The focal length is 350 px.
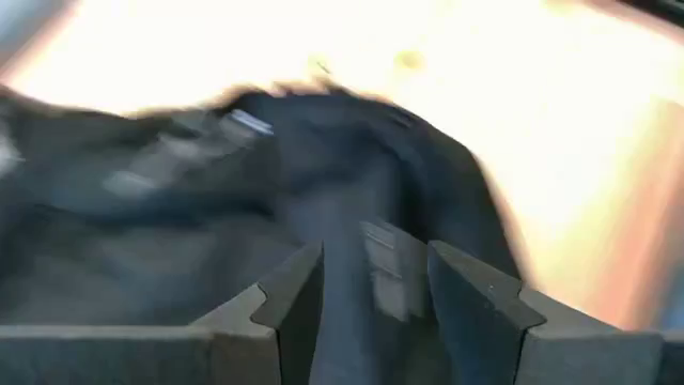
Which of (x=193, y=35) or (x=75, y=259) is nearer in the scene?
(x=75, y=259)

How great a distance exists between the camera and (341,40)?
403mm

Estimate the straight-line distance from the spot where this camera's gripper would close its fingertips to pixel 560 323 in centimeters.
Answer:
5.8

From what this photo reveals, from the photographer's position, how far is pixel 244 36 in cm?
39.9

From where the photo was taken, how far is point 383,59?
0.399m

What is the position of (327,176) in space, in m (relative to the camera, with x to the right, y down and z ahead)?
(-0.015, -0.016, 0.300)

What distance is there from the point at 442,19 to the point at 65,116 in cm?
42.0

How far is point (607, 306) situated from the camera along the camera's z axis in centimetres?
33.8

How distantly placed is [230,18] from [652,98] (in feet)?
1.654

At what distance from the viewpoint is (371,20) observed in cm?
41.2

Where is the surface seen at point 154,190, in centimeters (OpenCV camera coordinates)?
(-15.7, -0.4, 28.5)

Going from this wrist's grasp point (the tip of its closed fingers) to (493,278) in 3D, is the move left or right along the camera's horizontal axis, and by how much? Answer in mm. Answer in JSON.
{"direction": "right", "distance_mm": 24}

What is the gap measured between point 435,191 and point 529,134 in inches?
6.25

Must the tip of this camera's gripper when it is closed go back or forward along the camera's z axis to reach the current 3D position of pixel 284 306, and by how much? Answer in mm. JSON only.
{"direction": "back", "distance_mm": 46}

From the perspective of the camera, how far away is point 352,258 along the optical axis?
0.272 meters

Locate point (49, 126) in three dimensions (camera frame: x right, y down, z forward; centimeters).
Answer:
(-27.7, -6.5, 32.1)

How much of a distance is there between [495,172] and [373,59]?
0.186 m

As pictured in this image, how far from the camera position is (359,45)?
1.321 ft

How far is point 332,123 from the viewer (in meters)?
0.310

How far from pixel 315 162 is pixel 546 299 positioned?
0.817ft

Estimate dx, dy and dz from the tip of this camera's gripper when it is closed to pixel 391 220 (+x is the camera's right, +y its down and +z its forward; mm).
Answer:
(29, 2, 176)

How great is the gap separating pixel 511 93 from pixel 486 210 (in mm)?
164

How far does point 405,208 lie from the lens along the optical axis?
297 millimetres

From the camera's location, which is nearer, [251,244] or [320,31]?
[251,244]

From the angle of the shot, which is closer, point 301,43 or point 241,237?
point 241,237
